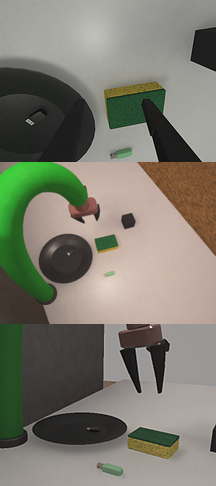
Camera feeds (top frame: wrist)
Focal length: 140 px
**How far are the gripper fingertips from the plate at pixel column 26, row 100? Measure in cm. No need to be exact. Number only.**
18

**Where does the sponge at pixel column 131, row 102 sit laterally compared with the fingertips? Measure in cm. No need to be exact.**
4 to the right

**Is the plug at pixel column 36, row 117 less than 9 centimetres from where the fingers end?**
No.

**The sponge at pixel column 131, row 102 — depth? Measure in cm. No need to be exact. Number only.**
23

